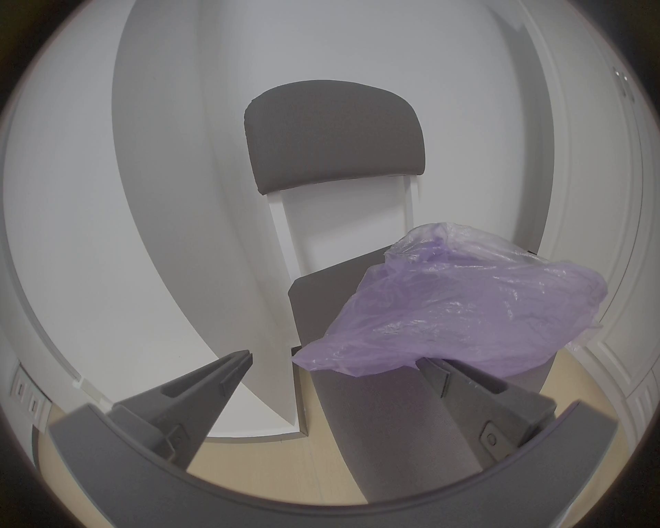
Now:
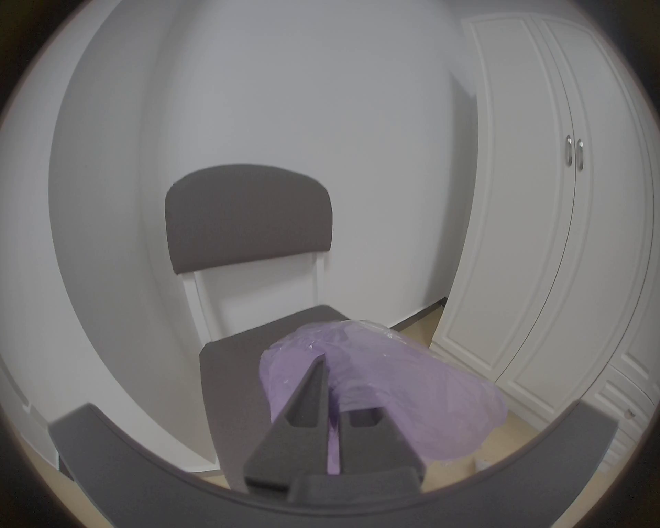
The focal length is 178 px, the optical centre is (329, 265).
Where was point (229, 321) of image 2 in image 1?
[314, 260]
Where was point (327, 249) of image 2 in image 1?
[420, 171]
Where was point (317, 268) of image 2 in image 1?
[410, 194]
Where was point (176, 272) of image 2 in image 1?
[262, 193]
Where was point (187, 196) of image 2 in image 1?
[269, 108]
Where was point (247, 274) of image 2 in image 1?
[334, 205]
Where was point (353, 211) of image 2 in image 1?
[438, 135]
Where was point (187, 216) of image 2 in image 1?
[271, 127]
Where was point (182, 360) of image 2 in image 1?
[263, 308]
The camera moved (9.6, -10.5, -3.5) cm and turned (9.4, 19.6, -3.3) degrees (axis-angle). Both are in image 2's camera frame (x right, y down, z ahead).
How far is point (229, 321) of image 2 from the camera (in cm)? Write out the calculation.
Same point in image 1: (314, 260)
Lens distortion: too large to triangulate
Estimated depth: about 47.1 cm
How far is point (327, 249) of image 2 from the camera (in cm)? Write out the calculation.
Same point in image 1: (420, 171)
Lens distortion: too large to triangulate
Estimated depth: about 48.9 cm
